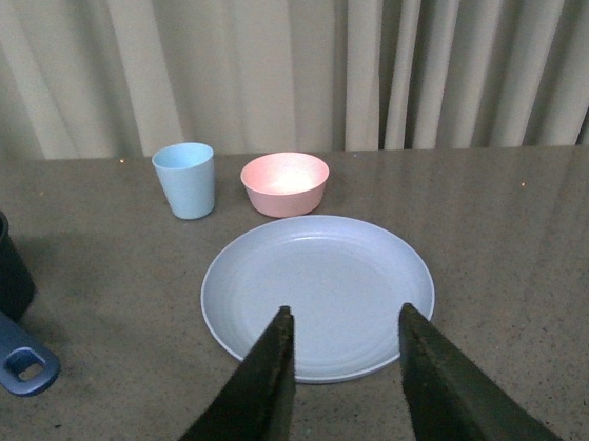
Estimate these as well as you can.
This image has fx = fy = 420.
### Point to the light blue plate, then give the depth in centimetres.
(318, 291), 43 cm

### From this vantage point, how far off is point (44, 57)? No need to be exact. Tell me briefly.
Roughly 64 cm.

